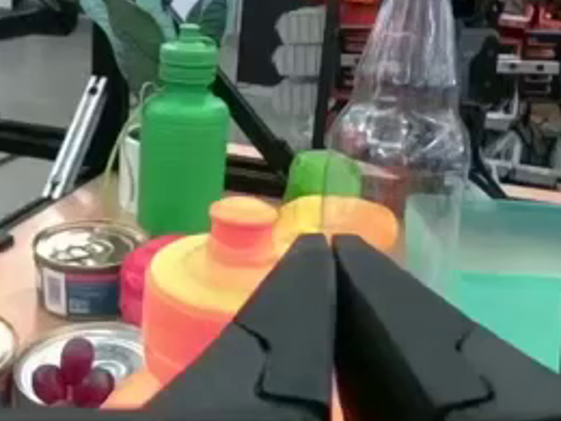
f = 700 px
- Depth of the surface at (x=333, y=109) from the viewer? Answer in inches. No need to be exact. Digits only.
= 108
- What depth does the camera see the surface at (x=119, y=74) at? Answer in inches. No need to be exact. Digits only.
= 30
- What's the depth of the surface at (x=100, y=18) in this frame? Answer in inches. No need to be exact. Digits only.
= 25
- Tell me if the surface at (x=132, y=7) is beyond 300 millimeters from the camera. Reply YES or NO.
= YES
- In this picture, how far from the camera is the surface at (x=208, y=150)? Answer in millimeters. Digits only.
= 557
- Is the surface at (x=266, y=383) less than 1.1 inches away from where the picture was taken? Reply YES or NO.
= NO
